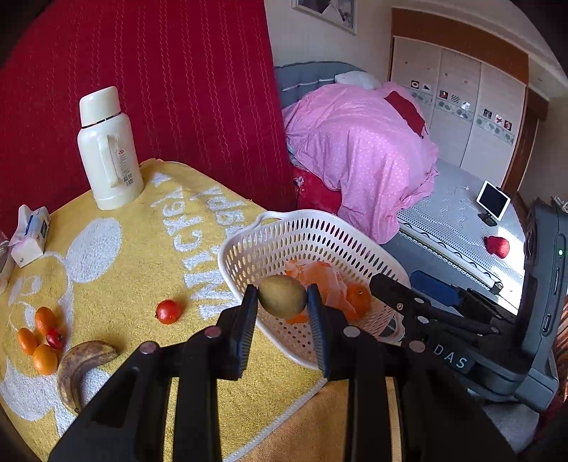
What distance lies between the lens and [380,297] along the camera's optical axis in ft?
0.479

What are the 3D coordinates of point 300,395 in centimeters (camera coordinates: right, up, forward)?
(1.7, -14.7, 16.0)

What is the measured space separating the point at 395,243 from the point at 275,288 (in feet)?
3.354

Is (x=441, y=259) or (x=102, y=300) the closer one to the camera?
(x=102, y=300)

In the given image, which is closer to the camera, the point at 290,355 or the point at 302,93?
the point at 290,355

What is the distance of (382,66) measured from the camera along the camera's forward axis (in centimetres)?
234.6

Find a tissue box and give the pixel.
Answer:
[29,235]

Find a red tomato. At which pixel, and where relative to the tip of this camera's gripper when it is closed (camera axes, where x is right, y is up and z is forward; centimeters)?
(167, 312), offset (-12.0, -4.7, 6.7)

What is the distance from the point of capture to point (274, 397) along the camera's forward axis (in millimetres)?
160

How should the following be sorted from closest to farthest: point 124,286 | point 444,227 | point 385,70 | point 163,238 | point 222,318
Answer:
point 222,318 → point 124,286 → point 163,238 → point 444,227 → point 385,70

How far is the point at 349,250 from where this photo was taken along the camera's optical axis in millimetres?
257

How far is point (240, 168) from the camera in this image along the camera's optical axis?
98.4 centimetres

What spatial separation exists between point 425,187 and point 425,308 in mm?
1356

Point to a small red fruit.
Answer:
(54,338)

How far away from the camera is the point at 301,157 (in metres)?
1.216

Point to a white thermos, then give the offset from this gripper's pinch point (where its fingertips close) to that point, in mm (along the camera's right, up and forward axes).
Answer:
(106, 149), offset (-292, 176, 125)

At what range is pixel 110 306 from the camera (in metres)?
0.204

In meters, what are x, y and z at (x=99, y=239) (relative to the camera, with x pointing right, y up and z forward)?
(-0.308, -0.008, 0.276)

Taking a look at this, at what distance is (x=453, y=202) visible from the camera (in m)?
1.090

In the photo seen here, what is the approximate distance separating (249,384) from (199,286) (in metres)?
0.130

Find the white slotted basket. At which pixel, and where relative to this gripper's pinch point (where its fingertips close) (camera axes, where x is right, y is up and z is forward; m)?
(227, 256), offset (-0.050, 0.015, 0.067)

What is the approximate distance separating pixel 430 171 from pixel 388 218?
87.1 centimetres

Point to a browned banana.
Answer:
[83, 363]
